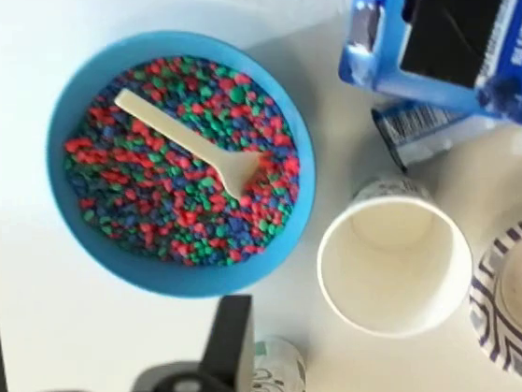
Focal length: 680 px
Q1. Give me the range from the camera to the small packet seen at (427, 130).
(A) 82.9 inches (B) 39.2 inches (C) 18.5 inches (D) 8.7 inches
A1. C

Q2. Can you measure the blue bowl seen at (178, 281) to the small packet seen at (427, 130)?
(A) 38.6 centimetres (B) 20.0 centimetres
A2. B

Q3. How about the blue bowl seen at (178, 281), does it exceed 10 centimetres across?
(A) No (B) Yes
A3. B

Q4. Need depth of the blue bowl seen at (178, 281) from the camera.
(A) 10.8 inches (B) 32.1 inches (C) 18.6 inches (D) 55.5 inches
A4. C

